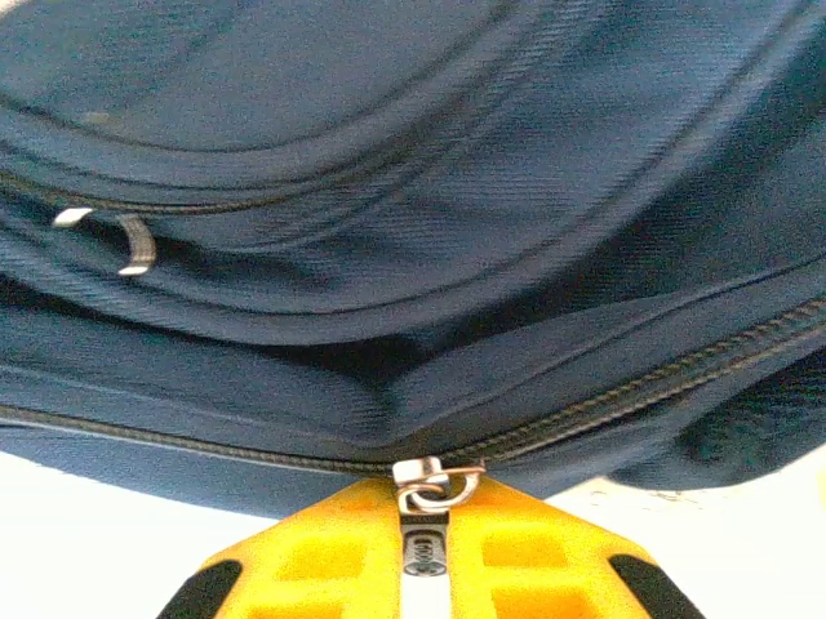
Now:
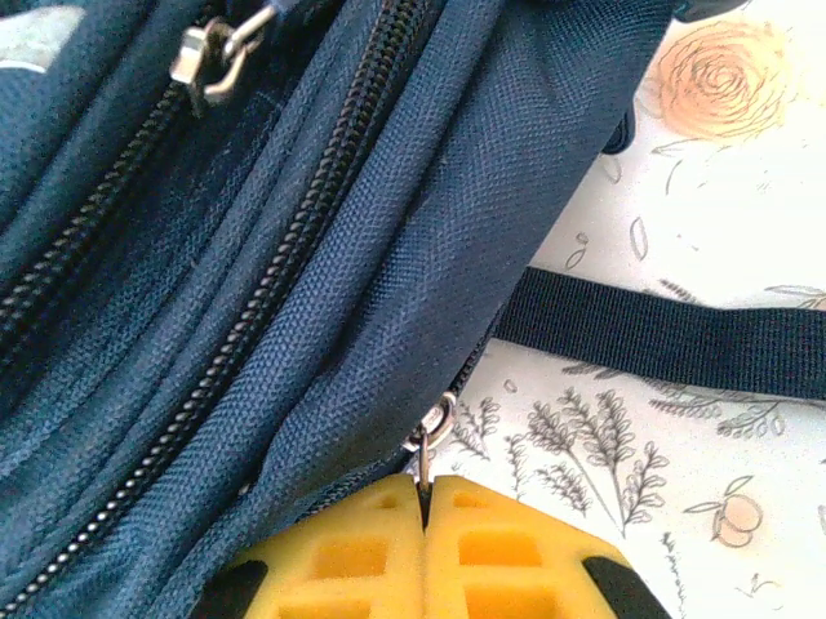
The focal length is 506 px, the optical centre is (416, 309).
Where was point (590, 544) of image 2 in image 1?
on the gripper
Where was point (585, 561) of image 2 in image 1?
on the gripper
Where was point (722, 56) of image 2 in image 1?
out of view
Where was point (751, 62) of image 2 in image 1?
out of view
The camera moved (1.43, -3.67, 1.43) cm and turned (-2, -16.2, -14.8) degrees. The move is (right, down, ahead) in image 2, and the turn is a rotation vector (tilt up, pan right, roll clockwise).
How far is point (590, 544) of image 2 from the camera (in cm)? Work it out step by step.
Match in image 1: it moves with the camera, so can't triangulate
Estimated depth: about 6.6 cm
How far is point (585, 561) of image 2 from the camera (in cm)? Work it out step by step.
Match in image 1: it moves with the camera, so can't triangulate
Estimated depth: about 6.2 cm
